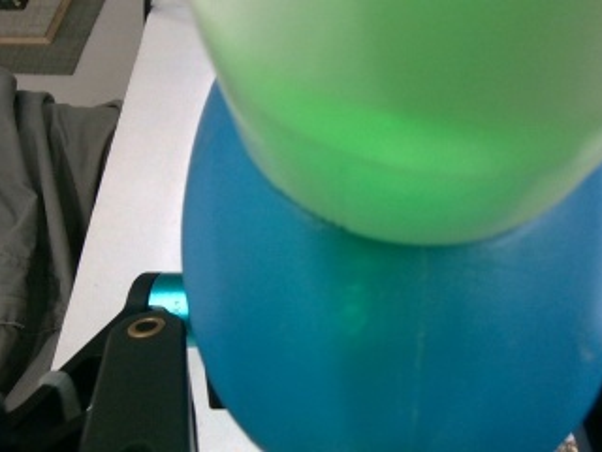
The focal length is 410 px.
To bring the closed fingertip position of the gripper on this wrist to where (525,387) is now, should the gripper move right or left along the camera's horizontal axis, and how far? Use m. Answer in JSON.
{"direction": "right", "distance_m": 0.016}

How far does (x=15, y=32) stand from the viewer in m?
1.353

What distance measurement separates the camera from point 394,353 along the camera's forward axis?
0.054 meters

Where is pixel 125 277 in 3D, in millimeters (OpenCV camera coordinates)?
(-95, 28, 225)

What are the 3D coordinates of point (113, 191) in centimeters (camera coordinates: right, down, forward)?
(-11.2, -2.1, 25.0)

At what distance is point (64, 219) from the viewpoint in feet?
0.929

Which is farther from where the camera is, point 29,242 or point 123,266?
point 29,242

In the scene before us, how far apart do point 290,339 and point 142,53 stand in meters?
0.299

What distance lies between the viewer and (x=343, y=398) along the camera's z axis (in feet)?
0.185

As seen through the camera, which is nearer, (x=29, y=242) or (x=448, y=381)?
(x=448, y=381)

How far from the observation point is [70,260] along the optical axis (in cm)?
27.3

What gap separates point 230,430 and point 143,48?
0.262 meters

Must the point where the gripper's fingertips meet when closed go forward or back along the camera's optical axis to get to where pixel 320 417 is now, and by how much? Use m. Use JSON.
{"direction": "back", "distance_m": 0.054}

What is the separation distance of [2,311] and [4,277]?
0.80 inches

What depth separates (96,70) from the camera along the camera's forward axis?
4.179 ft

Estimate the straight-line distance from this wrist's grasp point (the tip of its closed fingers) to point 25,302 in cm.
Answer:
23.1

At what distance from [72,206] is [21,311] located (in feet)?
0.254

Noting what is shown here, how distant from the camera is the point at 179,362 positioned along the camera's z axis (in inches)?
2.59

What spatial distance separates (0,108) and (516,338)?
344 millimetres

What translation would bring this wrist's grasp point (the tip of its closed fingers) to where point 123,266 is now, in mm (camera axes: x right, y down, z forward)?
(-111, 16, 116)

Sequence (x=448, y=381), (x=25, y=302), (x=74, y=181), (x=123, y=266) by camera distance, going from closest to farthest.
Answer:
(x=448, y=381) → (x=123, y=266) → (x=25, y=302) → (x=74, y=181)

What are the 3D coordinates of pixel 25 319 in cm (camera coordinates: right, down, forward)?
(-16.4, 5.6, 25.0)

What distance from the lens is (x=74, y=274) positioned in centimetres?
27.1

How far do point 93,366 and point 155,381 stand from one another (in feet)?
0.059

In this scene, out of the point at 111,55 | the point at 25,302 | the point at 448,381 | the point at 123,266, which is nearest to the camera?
the point at 448,381

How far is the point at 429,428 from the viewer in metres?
0.055

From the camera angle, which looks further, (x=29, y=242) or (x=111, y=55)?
(x=111, y=55)
